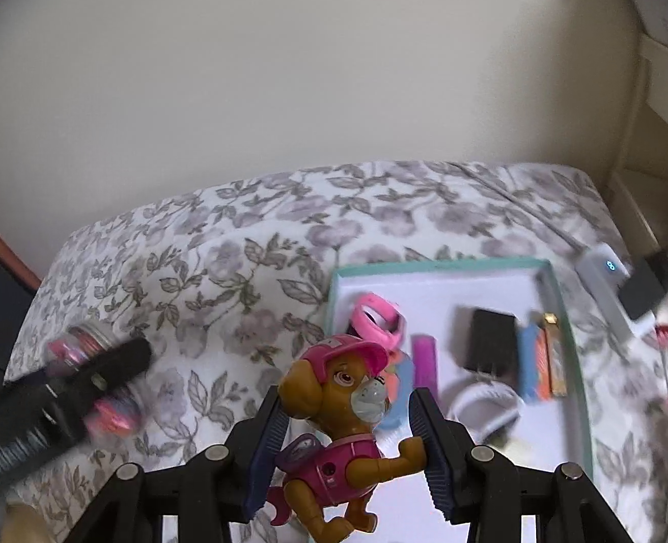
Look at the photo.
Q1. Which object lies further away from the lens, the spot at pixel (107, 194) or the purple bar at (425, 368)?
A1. the spot at pixel (107, 194)

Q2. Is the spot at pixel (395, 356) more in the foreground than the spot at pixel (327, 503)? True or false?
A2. false

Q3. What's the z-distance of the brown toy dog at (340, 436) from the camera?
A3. 9.3cm

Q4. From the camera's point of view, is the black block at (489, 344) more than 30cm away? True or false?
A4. false

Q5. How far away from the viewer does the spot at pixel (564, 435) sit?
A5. 19.0cm

